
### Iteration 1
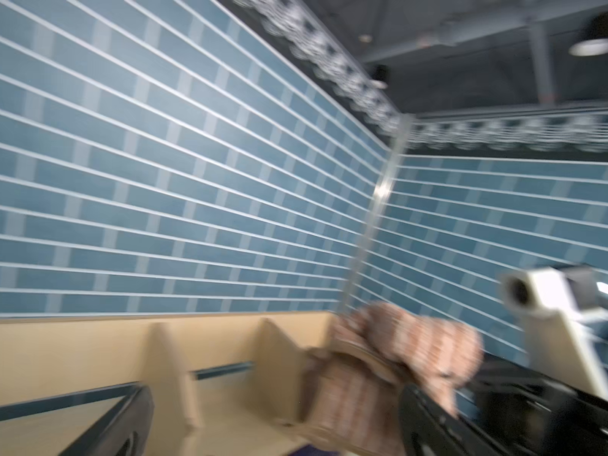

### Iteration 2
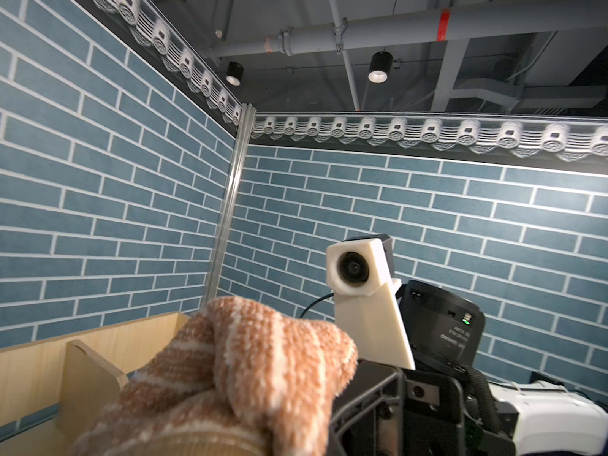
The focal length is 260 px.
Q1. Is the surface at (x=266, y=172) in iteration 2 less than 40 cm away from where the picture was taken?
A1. no

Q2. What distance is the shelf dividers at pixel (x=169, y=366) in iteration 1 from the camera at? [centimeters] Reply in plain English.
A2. It's about 24.8 cm away.

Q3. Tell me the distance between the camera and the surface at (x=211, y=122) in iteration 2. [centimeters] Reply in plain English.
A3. Its depth is about 74.6 cm.

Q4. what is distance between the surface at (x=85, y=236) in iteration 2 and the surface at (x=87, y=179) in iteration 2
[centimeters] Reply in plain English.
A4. My estimate is 10.9 cm.

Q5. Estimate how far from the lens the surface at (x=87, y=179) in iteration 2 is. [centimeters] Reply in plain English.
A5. Around 45.9 cm.

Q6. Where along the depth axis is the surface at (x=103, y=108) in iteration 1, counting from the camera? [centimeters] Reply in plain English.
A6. Around 38.4 cm.

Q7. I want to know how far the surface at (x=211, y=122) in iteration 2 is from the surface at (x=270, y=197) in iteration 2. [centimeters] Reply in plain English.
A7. About 27.8 cm apart.

